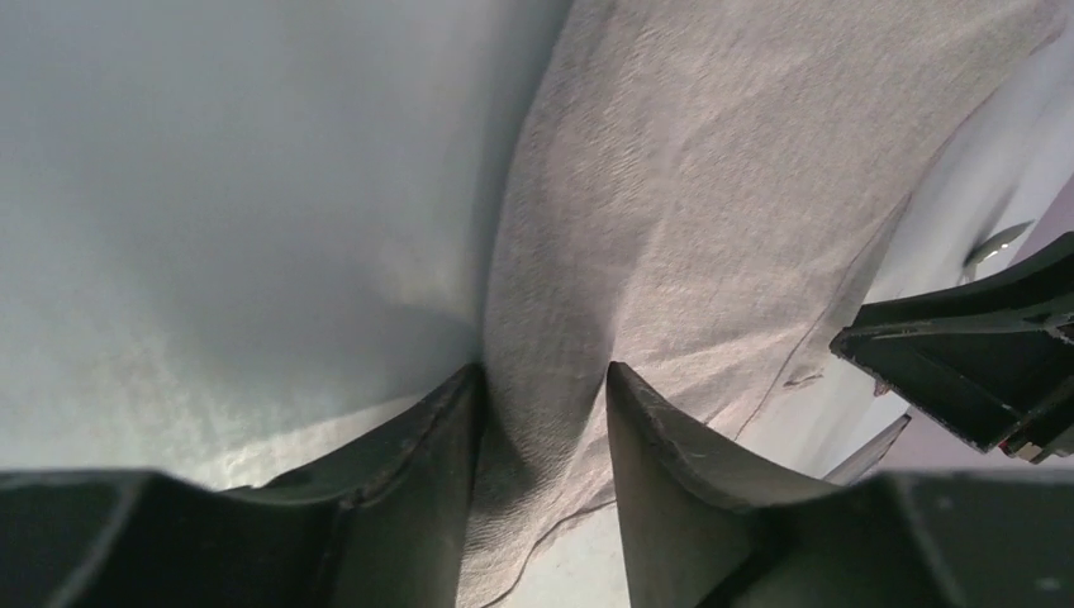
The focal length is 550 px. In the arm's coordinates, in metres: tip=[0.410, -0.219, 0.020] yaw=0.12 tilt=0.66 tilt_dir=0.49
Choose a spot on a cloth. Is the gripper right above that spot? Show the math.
Cloth: pixel (740, 127)
Where the gripper would land: (534, 371)
Gap right in the image ≈ 0.072 m
Gap up in the image ≈ 0.052 m
Image right, in the arm's axes = (cos(yaw), sin(yaw)) = (cos(0.12), sin(0.12)) = (0.993, 0.120)
Image up, in the arm's axes = (-sin(yaw), cos(yaw)) = (-0.120, 0.993)
Move = gap right × image right + gap up × image up = 0.072 × (0.993, 0.120) + 0.052 × (-0.120, 0.993) = (0.065, 0.060) m
Target = tip + move = (0.410, -0.219) + (0.065, 0.060) = (0.475, -0.159) m
Distance to move = √(0.065² + 0.060²) = 0.088 m
Lined up (within 0.02 m)? 0.088 ≥ 0.02, so no
